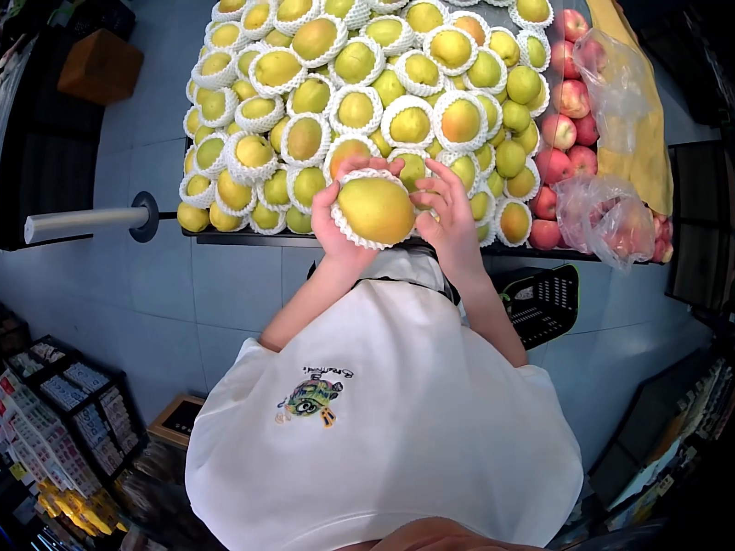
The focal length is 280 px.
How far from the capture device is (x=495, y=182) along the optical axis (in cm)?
47.8

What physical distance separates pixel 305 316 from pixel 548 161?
0.549 meters

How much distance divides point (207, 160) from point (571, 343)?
1742 millimetres

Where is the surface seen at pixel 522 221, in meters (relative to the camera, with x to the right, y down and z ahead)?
(0.322, -0.106, 0.514)

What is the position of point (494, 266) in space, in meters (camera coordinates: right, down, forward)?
(0.698, -0.043, 1.443)

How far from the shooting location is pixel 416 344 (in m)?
0.331

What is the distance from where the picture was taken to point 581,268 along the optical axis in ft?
3.683

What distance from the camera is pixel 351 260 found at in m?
0.352

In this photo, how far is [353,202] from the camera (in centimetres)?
28.5

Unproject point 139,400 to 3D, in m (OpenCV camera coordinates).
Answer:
(-1.874, 1.108, 1.626)

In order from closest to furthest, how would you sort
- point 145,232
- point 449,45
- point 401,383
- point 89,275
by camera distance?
point 401,383 < point 449,45 < point 145,232 < point 89,275

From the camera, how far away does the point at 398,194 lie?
11.51 inches

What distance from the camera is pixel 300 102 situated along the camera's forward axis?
1.252 feet

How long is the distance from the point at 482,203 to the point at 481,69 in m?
0.241

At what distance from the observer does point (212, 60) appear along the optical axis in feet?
1.143

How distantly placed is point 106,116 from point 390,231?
248.8 cm

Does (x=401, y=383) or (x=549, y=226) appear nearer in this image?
(x=401, y=383)

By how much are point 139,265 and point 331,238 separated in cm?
183.9

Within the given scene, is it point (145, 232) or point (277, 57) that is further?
point (145, 232)

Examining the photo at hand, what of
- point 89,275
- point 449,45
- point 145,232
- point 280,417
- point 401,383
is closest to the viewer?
point 280,417

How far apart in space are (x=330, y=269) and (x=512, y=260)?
139.8 cm

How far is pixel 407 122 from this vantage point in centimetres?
38.0
